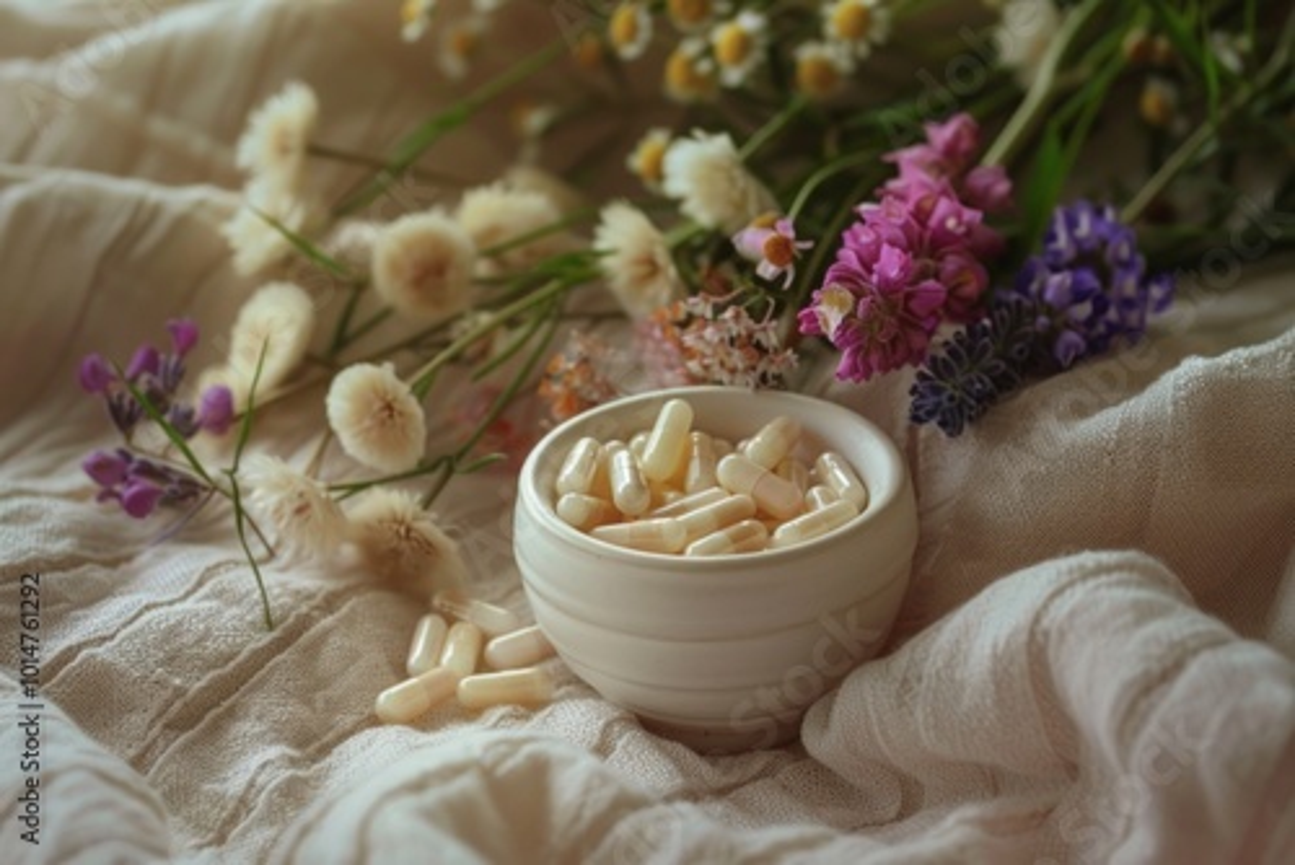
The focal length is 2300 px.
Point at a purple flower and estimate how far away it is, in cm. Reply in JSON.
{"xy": [1045, 317], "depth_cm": 50.3}
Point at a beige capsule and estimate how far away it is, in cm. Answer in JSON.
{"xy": [646, 534], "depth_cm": 45.9}
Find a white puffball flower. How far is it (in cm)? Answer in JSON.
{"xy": [405, 542], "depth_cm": 50.5}
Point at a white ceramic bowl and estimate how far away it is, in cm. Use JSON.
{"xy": [721, 604], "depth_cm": 44.1}
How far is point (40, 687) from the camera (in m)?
0.469
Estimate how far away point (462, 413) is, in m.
0.552
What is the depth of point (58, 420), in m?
0.564
